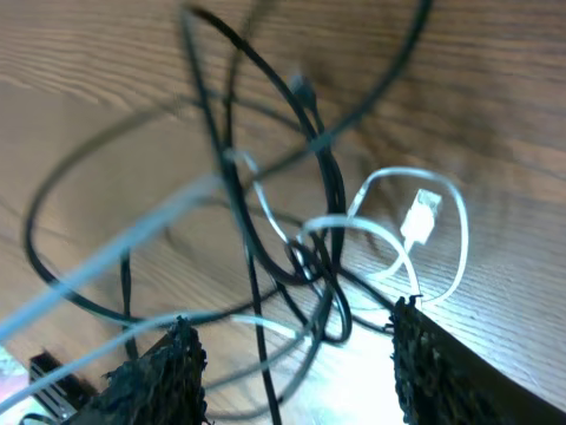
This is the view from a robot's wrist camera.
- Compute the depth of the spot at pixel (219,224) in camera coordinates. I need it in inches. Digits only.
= 14.2
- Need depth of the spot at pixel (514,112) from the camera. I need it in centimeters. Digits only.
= 22.7
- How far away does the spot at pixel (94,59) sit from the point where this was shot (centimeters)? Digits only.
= 44.3
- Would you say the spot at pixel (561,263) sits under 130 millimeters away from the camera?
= No.
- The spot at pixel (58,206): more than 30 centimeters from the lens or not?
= Yes.
